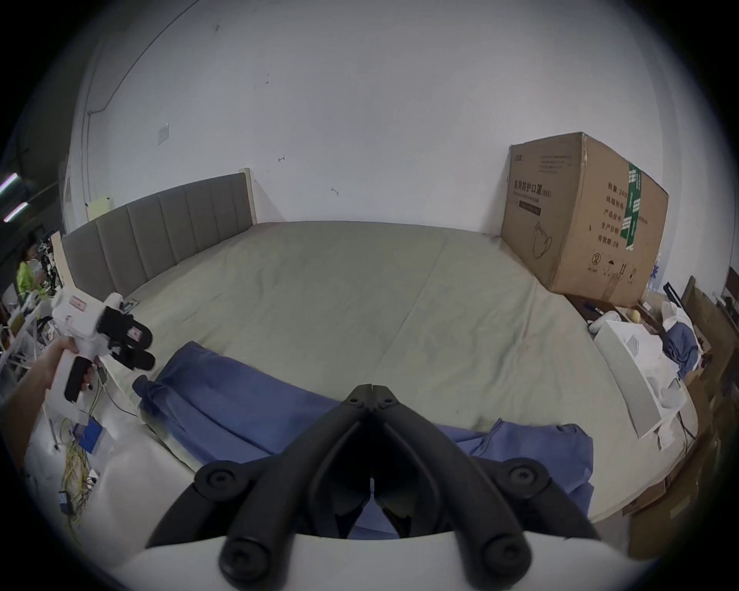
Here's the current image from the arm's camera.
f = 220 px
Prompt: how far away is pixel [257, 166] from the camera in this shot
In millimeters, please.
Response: 1117 mm

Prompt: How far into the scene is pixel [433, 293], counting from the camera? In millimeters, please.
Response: 510 mm

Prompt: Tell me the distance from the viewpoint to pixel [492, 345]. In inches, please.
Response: 14.0 in

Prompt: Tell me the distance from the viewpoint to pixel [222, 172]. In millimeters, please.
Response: 1166 mm

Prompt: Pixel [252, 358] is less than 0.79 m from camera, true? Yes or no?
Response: yes

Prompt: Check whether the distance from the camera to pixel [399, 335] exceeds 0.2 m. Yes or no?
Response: yes

